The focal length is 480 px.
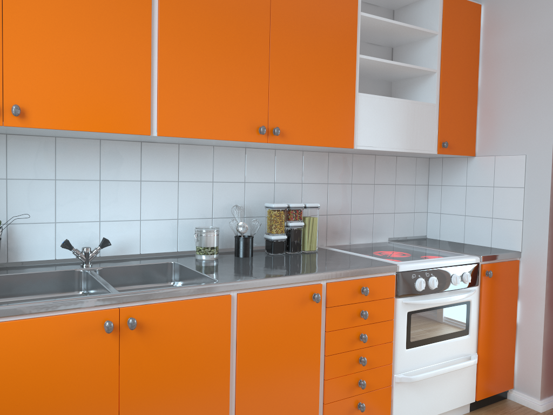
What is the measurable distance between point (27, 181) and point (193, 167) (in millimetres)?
754

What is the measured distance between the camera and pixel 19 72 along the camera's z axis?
1.66 metres

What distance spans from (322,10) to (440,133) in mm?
1031

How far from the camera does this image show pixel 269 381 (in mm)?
1888

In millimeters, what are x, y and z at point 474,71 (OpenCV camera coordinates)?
(1296, -798, 2916)

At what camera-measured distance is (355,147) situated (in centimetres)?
248

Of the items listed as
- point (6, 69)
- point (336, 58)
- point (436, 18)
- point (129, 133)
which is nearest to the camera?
point (6, 69)

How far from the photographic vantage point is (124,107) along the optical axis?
185 centimetres

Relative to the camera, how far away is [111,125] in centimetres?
183

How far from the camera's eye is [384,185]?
10.1 feet

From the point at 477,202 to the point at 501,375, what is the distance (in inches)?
39.5

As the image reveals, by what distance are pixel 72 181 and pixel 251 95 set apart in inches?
34.5

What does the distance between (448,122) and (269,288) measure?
5.36ft

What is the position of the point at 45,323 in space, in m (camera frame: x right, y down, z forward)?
(-0.66, 0.37, 1.46)

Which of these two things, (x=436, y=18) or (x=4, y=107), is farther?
(x=436, y=18)

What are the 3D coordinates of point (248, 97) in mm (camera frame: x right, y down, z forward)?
(-62, -464, 2125)

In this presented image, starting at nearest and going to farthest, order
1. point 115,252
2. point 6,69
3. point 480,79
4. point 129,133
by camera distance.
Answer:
point 6,69 → point 129,133 → point 115,252 → point 480,79

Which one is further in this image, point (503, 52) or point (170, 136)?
point (503, 52)

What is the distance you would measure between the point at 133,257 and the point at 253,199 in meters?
0.70

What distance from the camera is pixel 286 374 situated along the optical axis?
193cm

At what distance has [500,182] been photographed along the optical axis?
2.83 metres

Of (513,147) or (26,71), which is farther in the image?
(513,147)

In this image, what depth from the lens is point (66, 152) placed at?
2.09m
